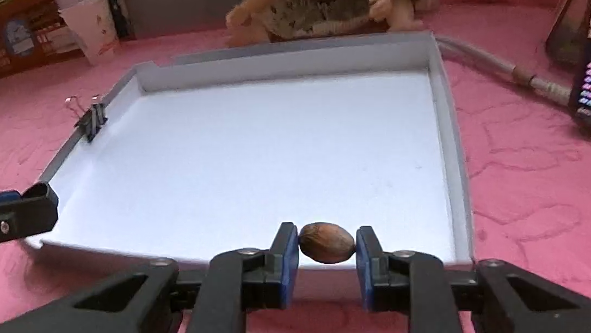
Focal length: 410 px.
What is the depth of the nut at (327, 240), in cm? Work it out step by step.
True size ≈ 1.3 cm
Endpoints: (327, 223), (327, 263)
Apparent size = 263 − 223 = 40 px
Depth = focal length × true size / apparent size = 410 × 1.3 / 40 = 13.3 cm
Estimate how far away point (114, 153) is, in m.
0.328
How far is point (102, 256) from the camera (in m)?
0.203
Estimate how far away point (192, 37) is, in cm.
51.2
